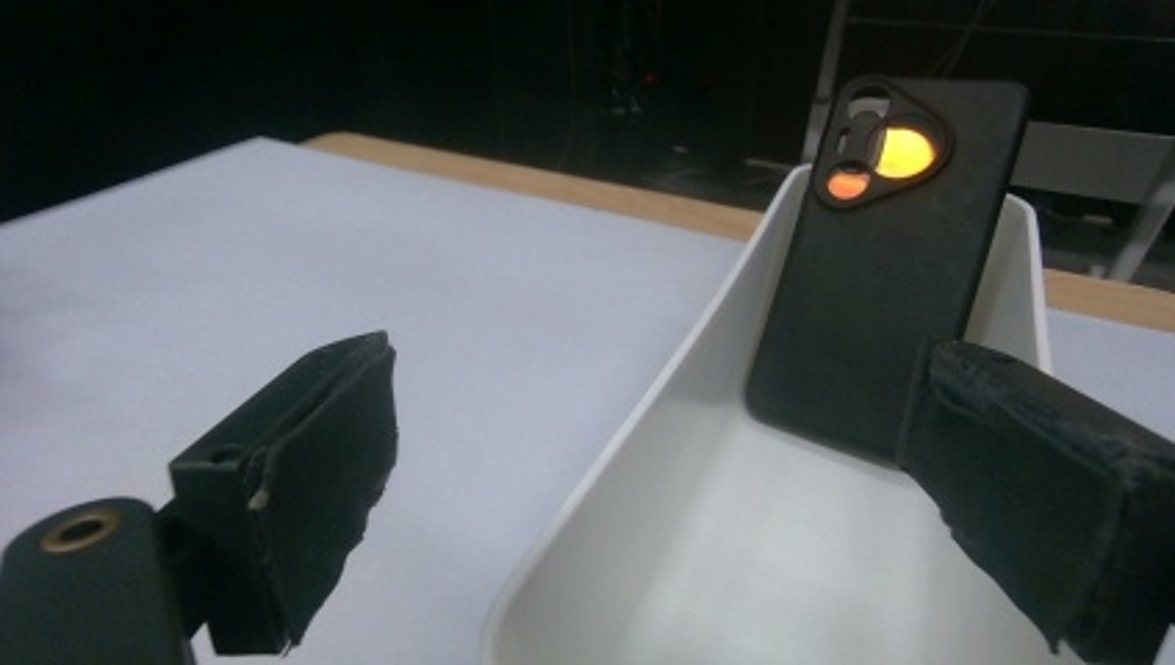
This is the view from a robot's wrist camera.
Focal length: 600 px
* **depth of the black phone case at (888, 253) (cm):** 25
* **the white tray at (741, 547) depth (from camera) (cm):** 22
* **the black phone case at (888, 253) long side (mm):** 159
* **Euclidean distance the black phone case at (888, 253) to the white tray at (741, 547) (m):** 0.13
